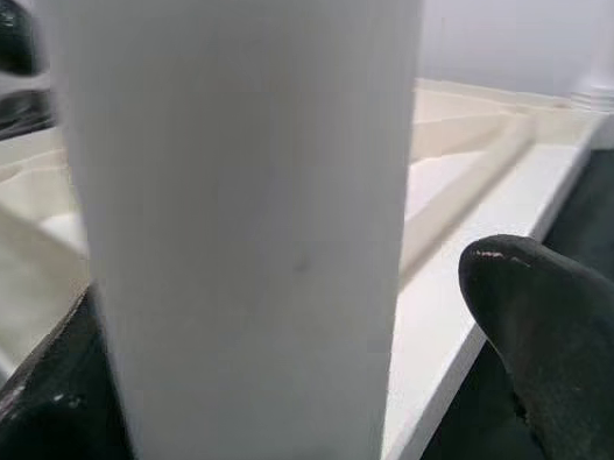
Input: In this picture, how far from the camera is the point at (478, 282)? In cm, please. Tell me briefly.
Output: Along the camera's viewing axis, the point at (478, 282) is 9.2cm out.
Input: What's the spatial distance between the point at (150, 420) and the point at (162, 431)? In cm, please. Tell me briefly.
Output: distance from the point at (150, 420) to the point at (162, 431) is roughly 0.2cm
Input: How far into the scene is the point at (162, 453), counting from the camera? In cm, please. Tell me briefly.
Output: The camera is separated from the point at (162, 453) by 6.3cm.
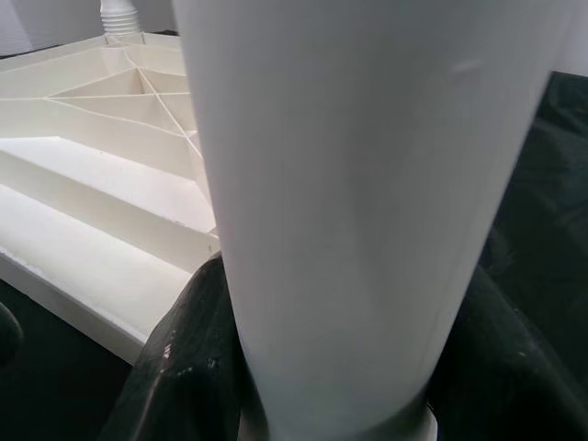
Input: In this picture, how far from the camera is the point at (193, 290)? In cm, please. Tell me briefly.
Output: Along the camera's viewing axis, the point at (193, 290) is 6.4cm out.
Input: What's the spatial distance between the point at (258, 395) and the point at (220, 305)? In cm, please. Tell me briefly.
Output: distance from the point at (258, 395) to the point at (220, 305) is roughly 1.7cm
Input: How far into the scene is the point at (220, 305), counting from the camera? In cm, please. Tell me briefly.
Output: The camera is separated from the point at (220, 305) by 6.1cm.
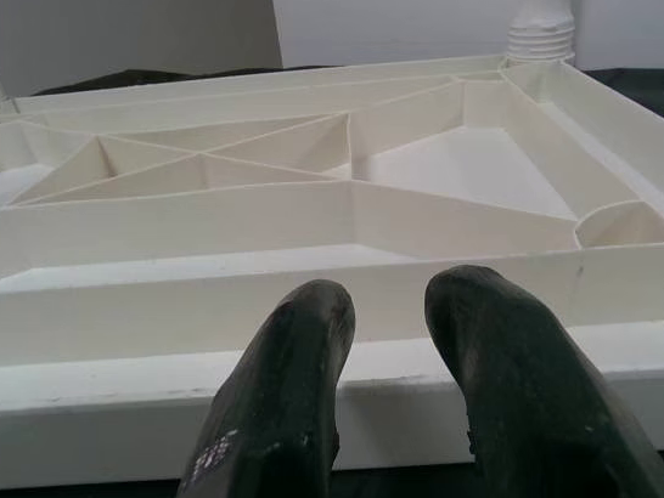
Input: In this picture, how far from the camera is the point at (338, 355)? In cm, please. Tell me briefly.
Output: Along the camera's viewing axis, the point at (338, 355) is 7.7cm out.
Input: What's the spatial distance between the point at (318, 316) and the point at (338, 355)? In cm, please. Tell me briefly.
Output: distance from the point at (318, 316) to the point at (338, 355) is roughly 0.7cm
Input: How far into the scene is the point at (478, 129), counting from the camera? In cm, please. Tell me briefly.
Output: The camera is separated from the point at (478, 129) by 30.7cm.
